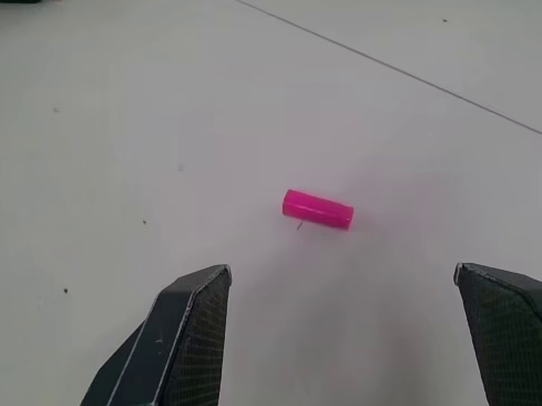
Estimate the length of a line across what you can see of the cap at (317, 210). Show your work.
Actual size ≈ 2.8 cm
Edge pixels: (283, 200), (351, 220)
Size in the image = sqrt((351 - 283)^2 + (220 - 200)^2) = 71 px
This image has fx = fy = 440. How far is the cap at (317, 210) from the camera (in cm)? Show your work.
Distance = focal length * actual size / size in the image = 440 * 2.8 / 71 = 17.4 cm
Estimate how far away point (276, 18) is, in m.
0.281
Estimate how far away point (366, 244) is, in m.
0.175
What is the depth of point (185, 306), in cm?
7.2
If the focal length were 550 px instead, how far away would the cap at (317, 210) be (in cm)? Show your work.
Distance = focal length * actual size / size in the image = 550 * 2.8 / 71 = 21.7 cm
